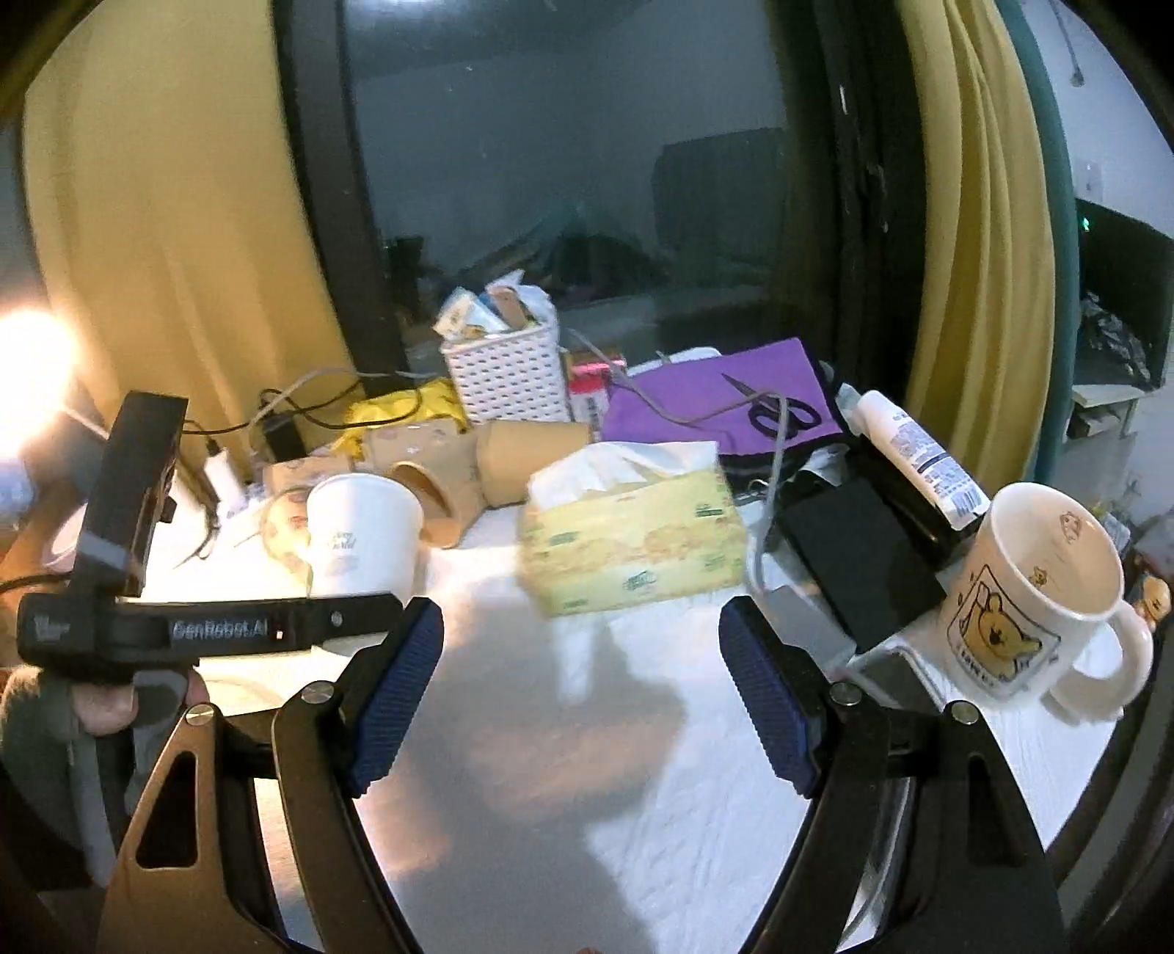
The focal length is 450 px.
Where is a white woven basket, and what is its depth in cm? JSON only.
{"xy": [511, 376], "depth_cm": 39.3}
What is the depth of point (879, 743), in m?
0.055
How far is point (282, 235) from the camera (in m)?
0.311
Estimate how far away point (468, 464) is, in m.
0.326
